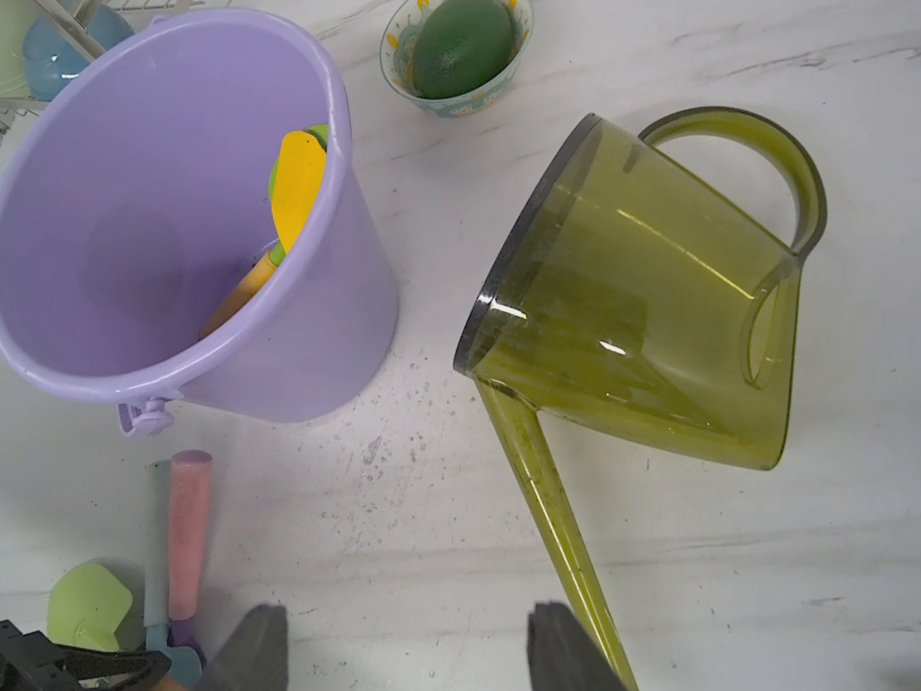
how far till the fingertips are even with the pale green blade at 89,605
Roughly is fine. Spell it out.
Answer:
Seven inches.
Determine if the end effector, advanced 5 inches along its pointing direction, would still be short of the lilac bucket at 311,364.
Answer:
Yep.
Along the tool's pointing axis, how far past the tip is the watering can at 637,292? Roughly is fine. Spell it out.
Answer:
Seven inches.
